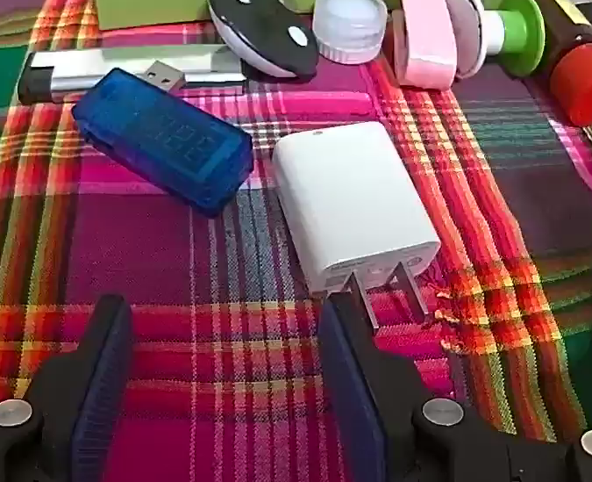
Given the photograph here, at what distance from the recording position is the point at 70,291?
0.128 m

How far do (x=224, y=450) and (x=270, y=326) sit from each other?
0.107 ft

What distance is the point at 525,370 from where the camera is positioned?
0.127 meters

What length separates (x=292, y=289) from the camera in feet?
0.446

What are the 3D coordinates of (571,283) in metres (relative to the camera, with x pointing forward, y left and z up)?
(0.144, -0.081, -0.014)

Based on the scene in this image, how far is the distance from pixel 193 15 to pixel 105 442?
16.2cm

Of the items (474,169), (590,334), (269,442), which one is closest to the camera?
(269,442)

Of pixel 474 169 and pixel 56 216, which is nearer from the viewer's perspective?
pixel 56 216

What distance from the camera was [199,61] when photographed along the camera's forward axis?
0.170m

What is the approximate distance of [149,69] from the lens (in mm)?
160

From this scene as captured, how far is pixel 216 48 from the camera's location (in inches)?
6.87

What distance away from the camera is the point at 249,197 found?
15.0cm

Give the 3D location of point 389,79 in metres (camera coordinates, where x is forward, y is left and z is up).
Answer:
(0.187, -0.035, 0.057)

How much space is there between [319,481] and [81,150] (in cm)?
11.6

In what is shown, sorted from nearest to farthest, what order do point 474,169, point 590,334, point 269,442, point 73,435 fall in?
point 73,435 < point 269,442 < point 590,334 < point 474,169

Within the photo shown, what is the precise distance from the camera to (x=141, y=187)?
0.487ft

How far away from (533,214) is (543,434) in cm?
6.9

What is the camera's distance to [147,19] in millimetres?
188

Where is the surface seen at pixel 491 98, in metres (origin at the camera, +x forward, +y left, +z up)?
(0.187, -0.074, 0.050)

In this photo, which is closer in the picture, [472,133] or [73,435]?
[73,435]

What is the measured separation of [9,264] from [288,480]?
0.090 meters

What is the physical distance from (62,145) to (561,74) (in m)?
0.174
